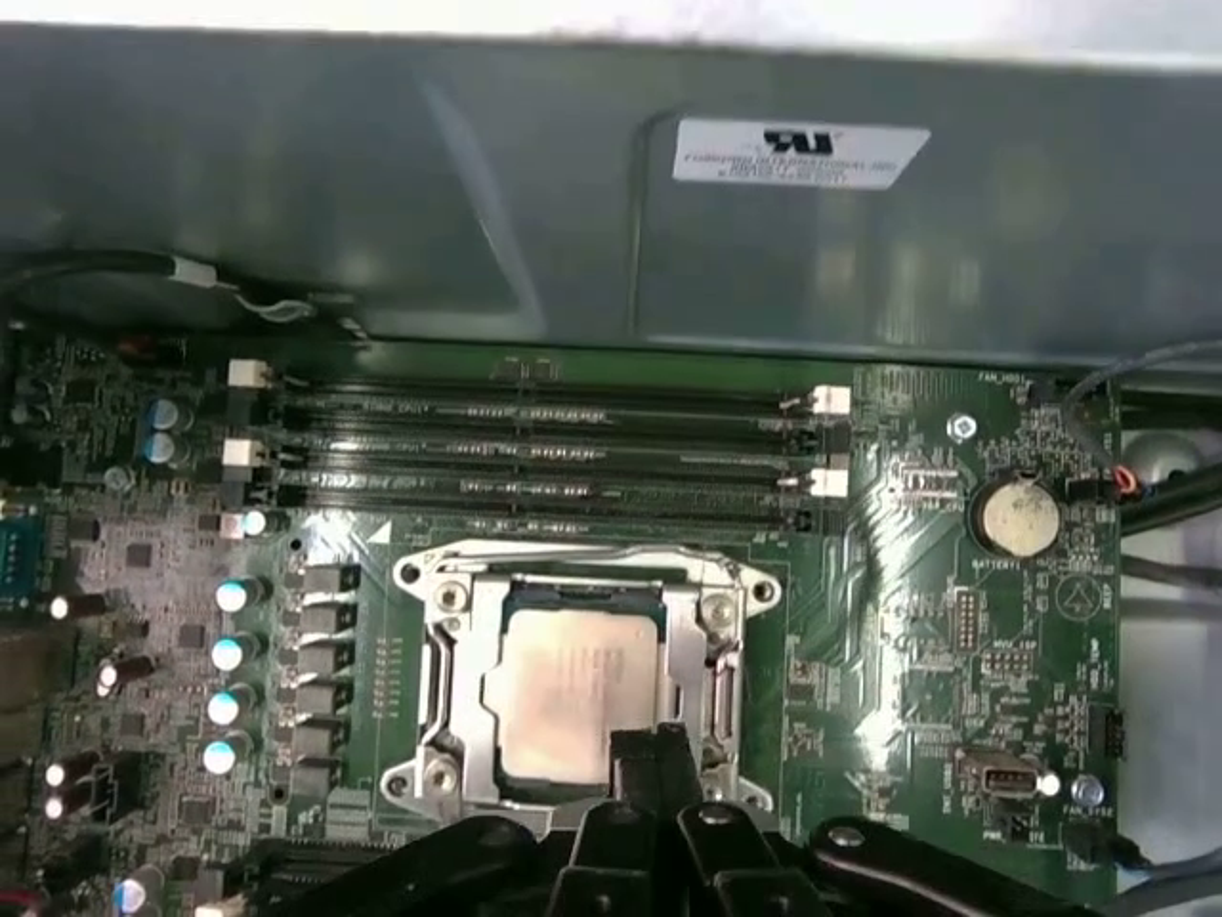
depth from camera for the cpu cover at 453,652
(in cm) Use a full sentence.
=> The z-distance from the camera to the cpu cover at 453,652 is 19.7 centimeters.
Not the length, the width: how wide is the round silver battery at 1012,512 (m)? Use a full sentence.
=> Measured across, the round silver battery at 1012,512 comes to 0.023 meters.
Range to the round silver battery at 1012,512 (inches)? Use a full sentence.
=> Relative to the camera, the round silver battery at 1012,512 sits at a depth of 7.7 inches.
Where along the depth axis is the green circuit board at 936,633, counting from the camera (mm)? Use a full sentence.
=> The green circuit board at 936,633 is at a depth of 201 millimeters.
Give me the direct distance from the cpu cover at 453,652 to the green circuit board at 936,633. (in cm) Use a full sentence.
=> A straight line from the cpu cover at 453,652 to the green circuit board at 936,633 would be 12.8 centimeters long.
